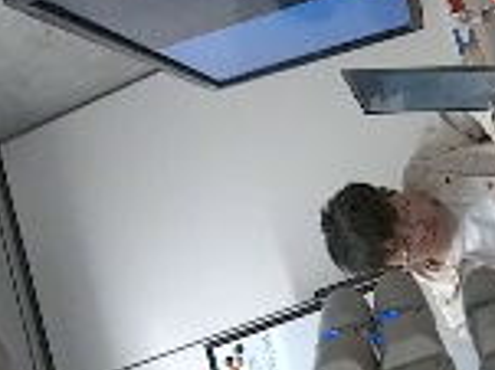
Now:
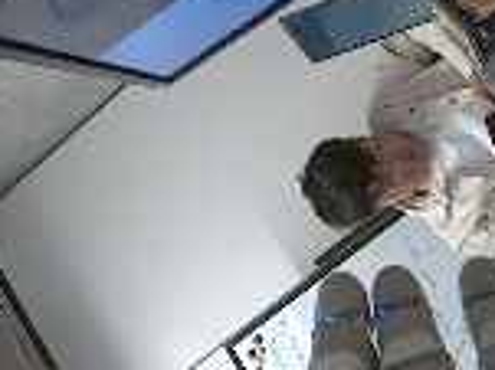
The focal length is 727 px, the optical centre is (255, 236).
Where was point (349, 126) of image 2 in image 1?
[383, 176]
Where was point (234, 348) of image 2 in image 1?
[213, 349]
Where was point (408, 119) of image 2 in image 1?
[442, 188]
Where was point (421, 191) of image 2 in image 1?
[435, 261]
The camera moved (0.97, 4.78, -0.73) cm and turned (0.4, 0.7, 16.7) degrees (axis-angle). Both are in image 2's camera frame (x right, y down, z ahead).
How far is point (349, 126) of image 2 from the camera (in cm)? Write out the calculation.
Match in image 1: (383, 176)
Lens distortion: small, but non-square pixels can throw off triangulation
Estimated depth: about 235.9 cm
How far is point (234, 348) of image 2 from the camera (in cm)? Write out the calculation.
Match in image 1: (213, 349)
Lens distortion: small, but non-square pixels can throw off triangulation
Estimated depth: about 228.5 cm
